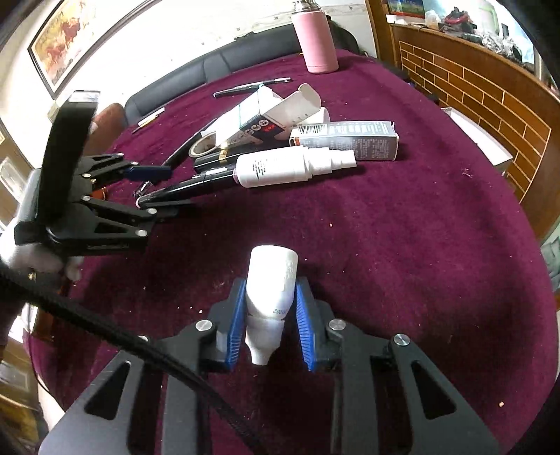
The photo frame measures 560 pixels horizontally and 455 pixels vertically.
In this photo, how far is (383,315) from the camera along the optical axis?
0.323ft

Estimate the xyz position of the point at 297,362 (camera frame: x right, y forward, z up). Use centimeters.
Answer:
(1.5, 9.9, -7.0)

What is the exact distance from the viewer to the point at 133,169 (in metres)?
0.19

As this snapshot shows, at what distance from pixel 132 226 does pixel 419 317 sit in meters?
0.19

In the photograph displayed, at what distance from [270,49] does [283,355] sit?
5.080 feet

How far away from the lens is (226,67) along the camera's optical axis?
111.2cm

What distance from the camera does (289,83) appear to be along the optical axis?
0.34 meters

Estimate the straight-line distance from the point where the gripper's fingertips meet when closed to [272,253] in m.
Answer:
0.04

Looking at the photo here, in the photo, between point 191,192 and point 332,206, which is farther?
point 191,192

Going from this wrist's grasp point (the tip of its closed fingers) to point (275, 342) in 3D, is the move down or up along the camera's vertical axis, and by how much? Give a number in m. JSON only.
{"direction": "down", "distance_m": 0.021}

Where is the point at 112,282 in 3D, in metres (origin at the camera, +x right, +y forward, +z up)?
(-0.169, 0.182, -0.056)

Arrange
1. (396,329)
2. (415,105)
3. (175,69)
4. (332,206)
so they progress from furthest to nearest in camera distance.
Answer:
(175,69) → (415,105) → (332,206) → (396,329)

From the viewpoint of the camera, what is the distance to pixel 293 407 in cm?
8.4

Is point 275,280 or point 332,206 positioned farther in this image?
point 332,206

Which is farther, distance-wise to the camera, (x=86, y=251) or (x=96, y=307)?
(x=96, y=307)

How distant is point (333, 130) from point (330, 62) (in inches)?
11.67

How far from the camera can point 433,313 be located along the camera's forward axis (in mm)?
87

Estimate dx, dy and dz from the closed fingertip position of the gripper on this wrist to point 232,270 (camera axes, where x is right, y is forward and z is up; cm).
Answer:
(-2.6, 1.7, 0.9)

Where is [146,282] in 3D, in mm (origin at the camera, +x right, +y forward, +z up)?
(-109, 166, -46)

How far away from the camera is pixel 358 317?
0.337 ft

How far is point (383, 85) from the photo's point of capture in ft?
0.78

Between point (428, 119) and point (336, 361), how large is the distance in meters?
0.25

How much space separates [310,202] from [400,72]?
1169mm

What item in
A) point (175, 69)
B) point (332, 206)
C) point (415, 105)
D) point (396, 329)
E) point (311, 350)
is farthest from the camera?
point (175, 69)

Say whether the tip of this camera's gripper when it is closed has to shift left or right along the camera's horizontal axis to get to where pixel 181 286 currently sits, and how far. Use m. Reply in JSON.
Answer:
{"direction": "left", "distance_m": 0.068}

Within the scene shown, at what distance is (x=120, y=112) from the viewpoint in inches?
54.27

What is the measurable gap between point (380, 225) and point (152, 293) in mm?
182
